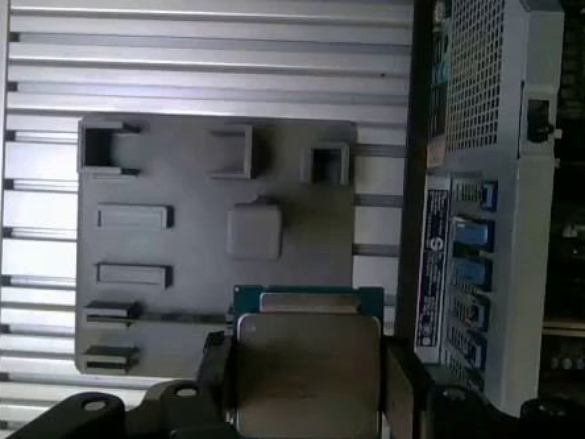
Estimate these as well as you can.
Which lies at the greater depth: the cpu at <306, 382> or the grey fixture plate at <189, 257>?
The grey fixture plate
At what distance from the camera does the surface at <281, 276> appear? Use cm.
41.4 cm
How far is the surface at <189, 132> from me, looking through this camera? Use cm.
40.5 cm
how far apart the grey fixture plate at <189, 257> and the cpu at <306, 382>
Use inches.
10.5 in
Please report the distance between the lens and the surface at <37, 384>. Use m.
0.424 m
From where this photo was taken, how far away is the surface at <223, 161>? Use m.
0.406 m
